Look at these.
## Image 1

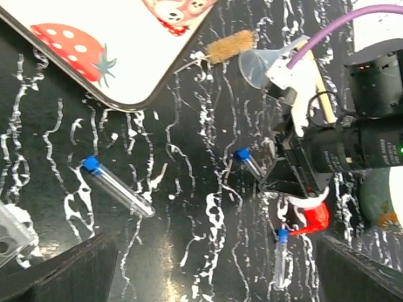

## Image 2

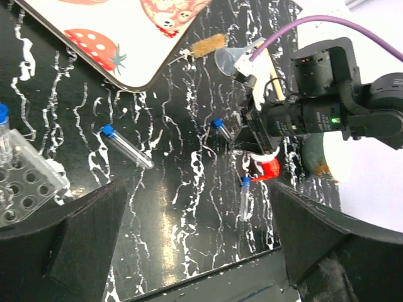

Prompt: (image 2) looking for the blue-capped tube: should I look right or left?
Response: left

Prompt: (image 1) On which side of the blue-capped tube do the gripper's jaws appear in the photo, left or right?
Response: right

